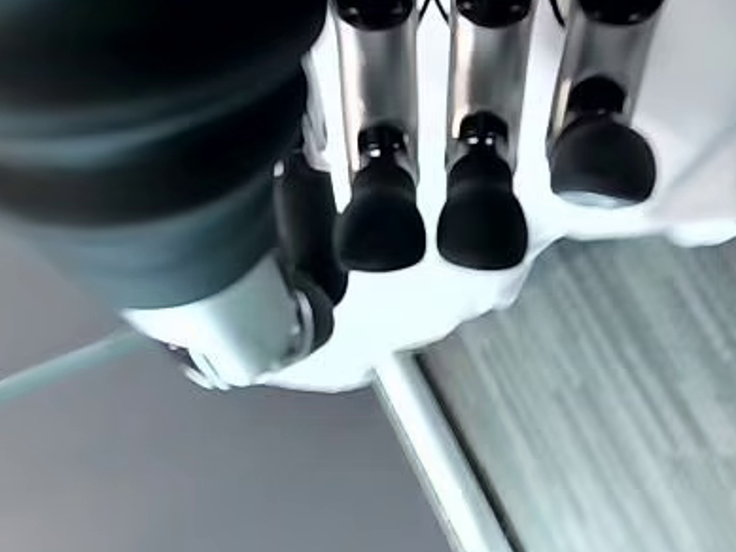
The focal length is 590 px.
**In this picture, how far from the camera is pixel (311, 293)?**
126 millimetres.

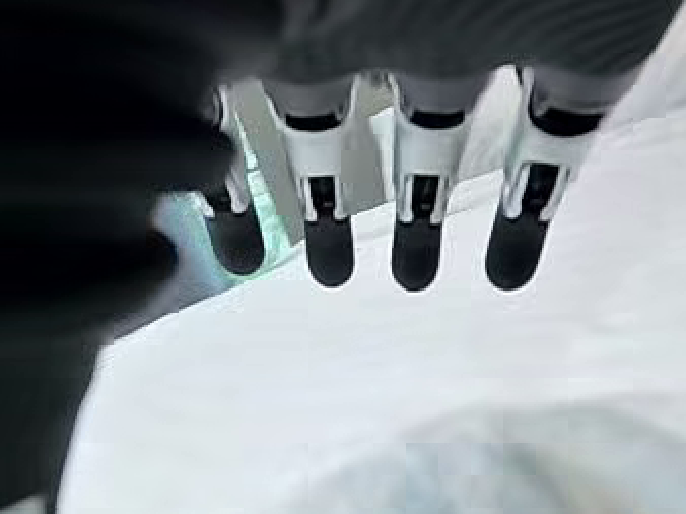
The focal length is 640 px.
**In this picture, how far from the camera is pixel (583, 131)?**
137 millimetres.

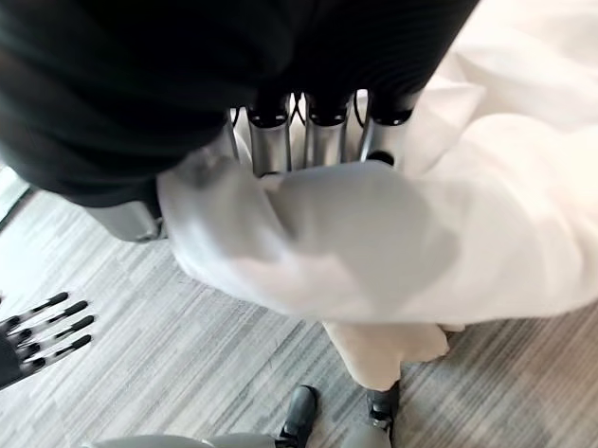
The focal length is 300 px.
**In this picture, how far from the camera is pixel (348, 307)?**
125 millimetres.

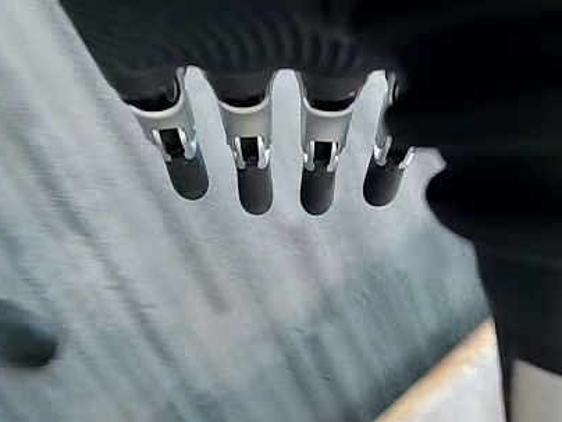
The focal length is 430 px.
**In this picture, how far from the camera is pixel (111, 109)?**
603 millimetres.

